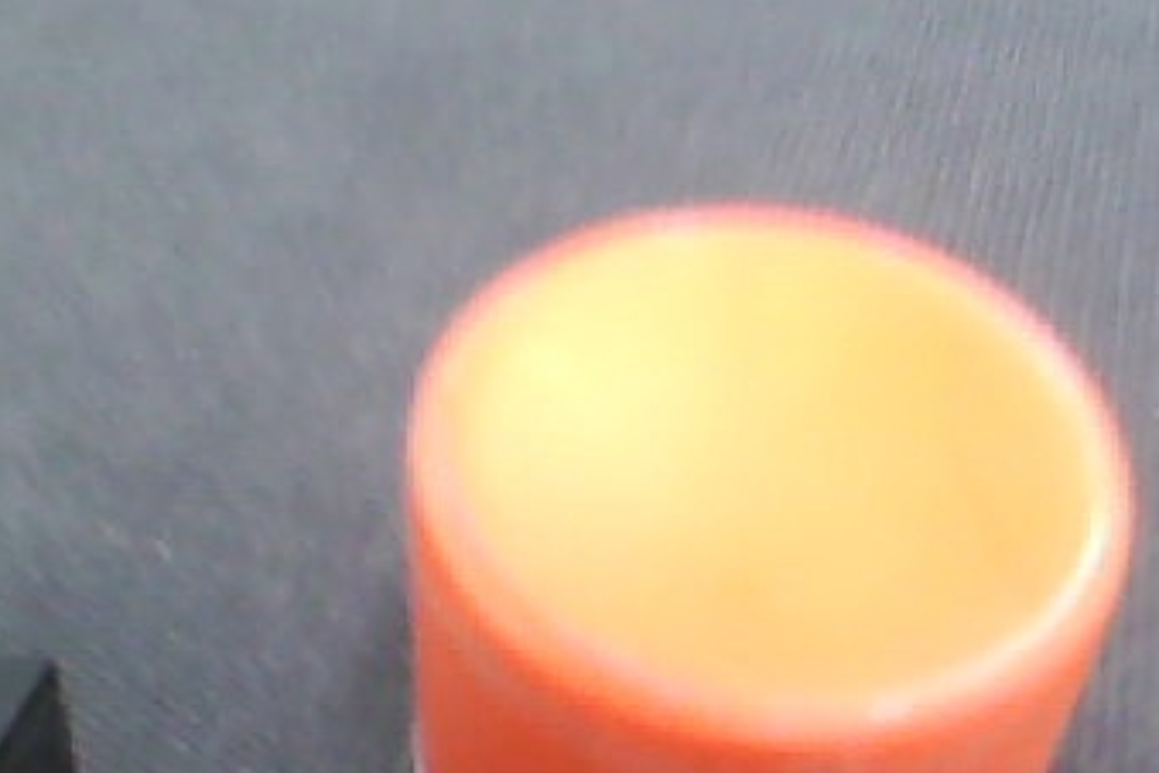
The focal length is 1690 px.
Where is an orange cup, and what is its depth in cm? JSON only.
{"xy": [774, 504], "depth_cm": 9.1}
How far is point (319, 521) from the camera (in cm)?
17.5
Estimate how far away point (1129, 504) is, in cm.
19.1
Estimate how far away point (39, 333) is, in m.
0.193
